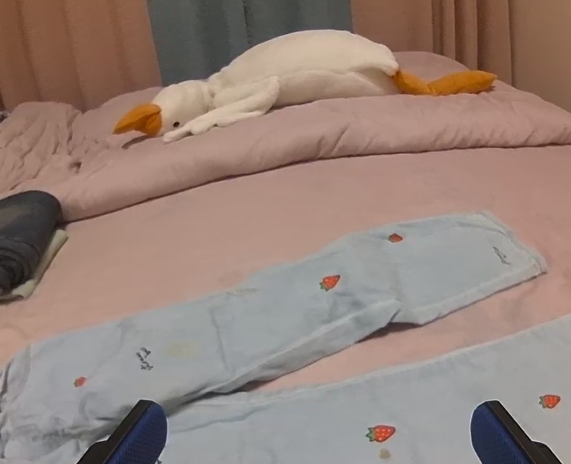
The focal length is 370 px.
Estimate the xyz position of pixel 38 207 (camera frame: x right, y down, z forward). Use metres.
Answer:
(-0.459, -0.067, 0.567)

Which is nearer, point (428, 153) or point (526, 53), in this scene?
point (428, 153)

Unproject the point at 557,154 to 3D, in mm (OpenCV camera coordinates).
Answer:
(555, -192, 600)

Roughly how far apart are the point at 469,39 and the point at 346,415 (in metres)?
1.60

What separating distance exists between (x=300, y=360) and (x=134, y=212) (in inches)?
18.89

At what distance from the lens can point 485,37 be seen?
1287mm

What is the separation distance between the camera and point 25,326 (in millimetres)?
421

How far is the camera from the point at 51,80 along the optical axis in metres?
1.25

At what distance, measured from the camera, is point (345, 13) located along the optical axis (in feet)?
4.15

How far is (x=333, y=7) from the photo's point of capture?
124.8 centimetres

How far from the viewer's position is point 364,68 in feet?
2.54

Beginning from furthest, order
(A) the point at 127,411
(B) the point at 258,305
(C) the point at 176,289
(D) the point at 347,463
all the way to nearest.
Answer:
(C) the point at 176,289
(B) the point at 258,305
(A) the point at 127,411
(D) the point at 347,463

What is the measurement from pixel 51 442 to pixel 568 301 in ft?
1.76

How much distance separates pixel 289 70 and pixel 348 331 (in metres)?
0.65

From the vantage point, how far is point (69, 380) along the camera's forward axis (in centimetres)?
32.0

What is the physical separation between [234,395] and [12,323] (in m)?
0.41

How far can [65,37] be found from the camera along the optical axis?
3.838ft

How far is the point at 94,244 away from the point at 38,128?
0.82 meters

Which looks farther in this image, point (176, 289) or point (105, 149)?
point (105, 149)

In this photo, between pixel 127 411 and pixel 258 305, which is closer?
pixel 127 411

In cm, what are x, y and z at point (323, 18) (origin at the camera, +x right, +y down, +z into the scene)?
(12.6, -84.7, 125.3)

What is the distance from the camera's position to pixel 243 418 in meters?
0.26

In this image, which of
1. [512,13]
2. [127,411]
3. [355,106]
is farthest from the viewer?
[512,13]
